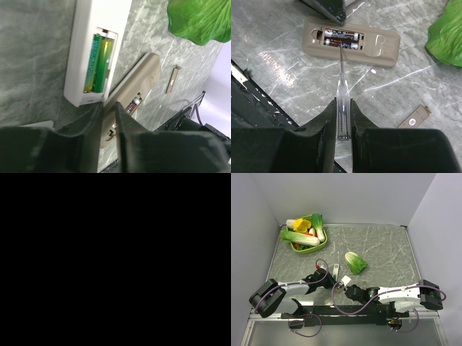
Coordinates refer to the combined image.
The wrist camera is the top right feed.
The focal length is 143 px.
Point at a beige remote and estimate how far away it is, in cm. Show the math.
Position in the image: (382, 50)
Opposite edges: (303, 34), (398, 50)
Size in the image = sqrt((398 - 303)**2 + (50 - 34)**2) = 96 px
Physical size ~ 13.3 cm
Depth = focal length * physical size / size in the image = 143 * 13.3 / 96 = 19.8 cm
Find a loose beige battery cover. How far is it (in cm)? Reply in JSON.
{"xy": [414, 117], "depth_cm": 22.5}
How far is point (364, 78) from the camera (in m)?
0.21
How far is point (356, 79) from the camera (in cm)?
21.0
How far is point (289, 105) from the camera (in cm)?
19.9
